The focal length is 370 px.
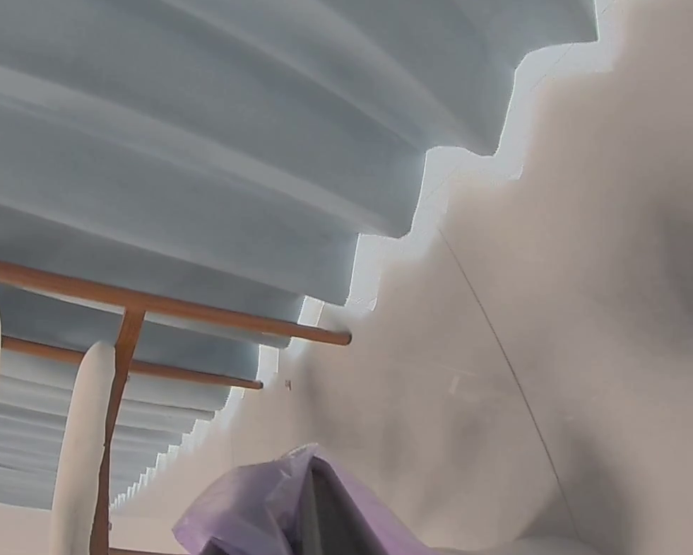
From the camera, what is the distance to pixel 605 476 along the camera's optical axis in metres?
0.311

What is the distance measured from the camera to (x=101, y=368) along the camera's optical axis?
387 millimetres

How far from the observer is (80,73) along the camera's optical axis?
292 millimetres

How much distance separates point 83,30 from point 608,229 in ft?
2.027

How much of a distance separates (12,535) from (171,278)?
3394 mm

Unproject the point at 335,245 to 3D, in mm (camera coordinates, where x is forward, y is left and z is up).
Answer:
(651, 19, 57)

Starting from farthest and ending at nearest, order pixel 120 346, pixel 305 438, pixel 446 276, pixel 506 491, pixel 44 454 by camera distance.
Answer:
1. pixel 44 454
2. pixel 305 438
3. pixel 446 276
4. pixel 120 346
5. pixel 506 491

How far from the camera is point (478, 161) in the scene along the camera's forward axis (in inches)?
21.68

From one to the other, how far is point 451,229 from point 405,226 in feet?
0.237

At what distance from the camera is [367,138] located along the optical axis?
513 millimetres

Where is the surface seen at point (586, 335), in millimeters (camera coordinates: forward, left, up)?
(372, -267, -62)

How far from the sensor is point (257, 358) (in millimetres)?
880

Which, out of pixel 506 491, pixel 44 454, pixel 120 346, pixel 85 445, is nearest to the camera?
pixel 85 445

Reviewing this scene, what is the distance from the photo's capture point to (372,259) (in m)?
0.691

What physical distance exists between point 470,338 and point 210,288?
46.6 cm

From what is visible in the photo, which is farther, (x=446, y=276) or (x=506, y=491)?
(x=446, y=276)

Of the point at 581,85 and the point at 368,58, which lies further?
the point at 581,85

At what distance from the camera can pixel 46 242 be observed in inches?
19.23

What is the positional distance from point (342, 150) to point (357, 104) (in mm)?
71

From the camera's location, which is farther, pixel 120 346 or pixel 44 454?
pixel 44 454

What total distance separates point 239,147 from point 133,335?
0.997 feet

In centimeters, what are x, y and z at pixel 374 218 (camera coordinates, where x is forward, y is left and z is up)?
(54.5, -4.1, 8.8)

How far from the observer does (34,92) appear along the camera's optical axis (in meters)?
0.276
